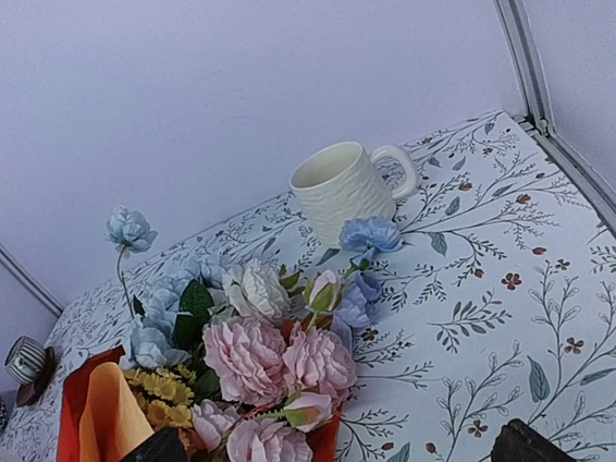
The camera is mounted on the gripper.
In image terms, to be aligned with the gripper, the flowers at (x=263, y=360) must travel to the right.
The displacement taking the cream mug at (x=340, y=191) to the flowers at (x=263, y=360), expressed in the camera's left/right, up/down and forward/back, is 56 mm to the left, 139 mm down and 106 mm back.
